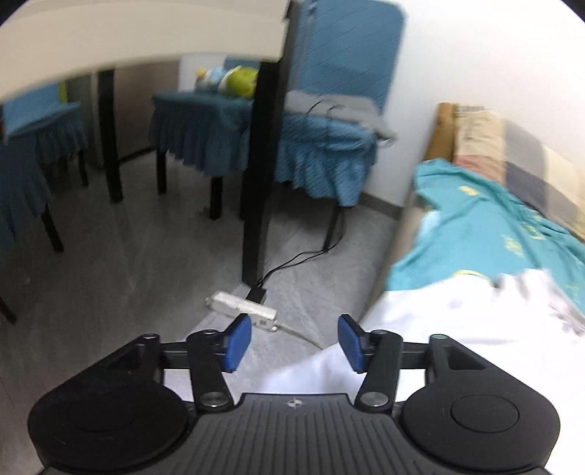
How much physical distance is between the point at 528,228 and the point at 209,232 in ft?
3.07

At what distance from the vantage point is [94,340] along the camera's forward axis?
534 mm

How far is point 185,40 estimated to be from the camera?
210 millimetres

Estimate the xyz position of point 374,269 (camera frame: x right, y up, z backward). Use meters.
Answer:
(0.262, -0.052, -0.885)

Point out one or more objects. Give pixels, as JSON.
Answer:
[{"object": "floor power strip", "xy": [241, 309]}, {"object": "desk", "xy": [110, 40]}]

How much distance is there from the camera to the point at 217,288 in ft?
2.41

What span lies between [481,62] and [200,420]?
1.16 m

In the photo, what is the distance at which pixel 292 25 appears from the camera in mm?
333

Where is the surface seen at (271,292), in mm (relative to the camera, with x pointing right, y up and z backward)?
(-69, -106, -755)

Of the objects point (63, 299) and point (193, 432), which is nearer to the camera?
point (193, 432)

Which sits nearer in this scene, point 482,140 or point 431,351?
point 431,351

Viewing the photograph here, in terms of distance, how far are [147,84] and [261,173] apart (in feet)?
3.42

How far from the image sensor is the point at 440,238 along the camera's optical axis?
344mm

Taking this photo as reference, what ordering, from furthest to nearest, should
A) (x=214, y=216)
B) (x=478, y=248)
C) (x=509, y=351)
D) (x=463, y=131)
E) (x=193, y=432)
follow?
(x=214, y=216)
(x=463, y=131)
(x=478, y=248)
(x=509, y=351)
(x=193, y=432)

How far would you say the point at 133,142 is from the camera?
1.14 meters

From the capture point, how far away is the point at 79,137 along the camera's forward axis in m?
0.87

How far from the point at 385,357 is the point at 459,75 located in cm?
109.0

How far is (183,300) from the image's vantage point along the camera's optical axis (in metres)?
0.69
